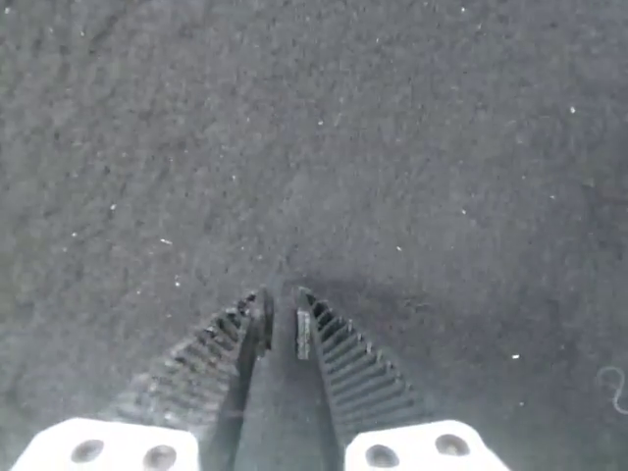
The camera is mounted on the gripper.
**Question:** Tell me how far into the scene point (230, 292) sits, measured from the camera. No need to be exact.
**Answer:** 138 millimetres

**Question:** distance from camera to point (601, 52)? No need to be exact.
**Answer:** 149 millimetres

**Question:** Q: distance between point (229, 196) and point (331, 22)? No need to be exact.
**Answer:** 63 millimetres

